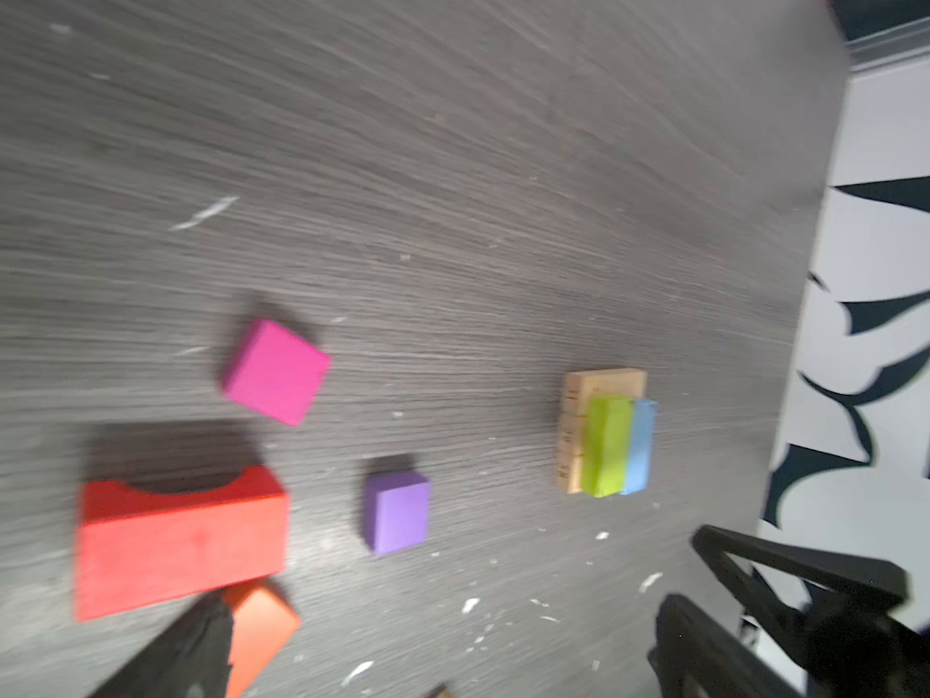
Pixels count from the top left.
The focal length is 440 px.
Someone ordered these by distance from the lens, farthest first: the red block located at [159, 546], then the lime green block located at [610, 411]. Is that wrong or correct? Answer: Wrong
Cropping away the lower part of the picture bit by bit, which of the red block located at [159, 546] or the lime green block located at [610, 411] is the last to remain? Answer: The lime green block
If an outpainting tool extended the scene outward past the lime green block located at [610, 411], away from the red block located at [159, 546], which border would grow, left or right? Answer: Right
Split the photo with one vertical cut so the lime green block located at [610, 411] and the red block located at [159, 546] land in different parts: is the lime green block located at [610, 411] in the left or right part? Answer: Right
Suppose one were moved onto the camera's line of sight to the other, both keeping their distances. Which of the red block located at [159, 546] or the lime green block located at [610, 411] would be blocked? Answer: The lime green block
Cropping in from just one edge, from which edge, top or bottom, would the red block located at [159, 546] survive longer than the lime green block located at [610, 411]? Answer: Top
